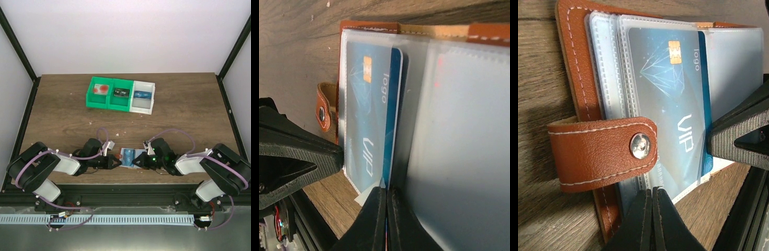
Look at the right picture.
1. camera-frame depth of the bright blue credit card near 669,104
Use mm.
The camera is 101 millimeters from the bright blue credit card near 669,104.
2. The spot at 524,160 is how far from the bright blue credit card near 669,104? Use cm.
Roughly 6.6 centimeters in a straight line.
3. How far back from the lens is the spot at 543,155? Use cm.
Close to 7.0 centimeters.
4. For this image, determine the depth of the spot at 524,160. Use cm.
Around 6.6 centimeters.
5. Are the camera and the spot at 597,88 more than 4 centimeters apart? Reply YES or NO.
YES.
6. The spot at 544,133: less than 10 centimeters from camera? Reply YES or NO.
YES.
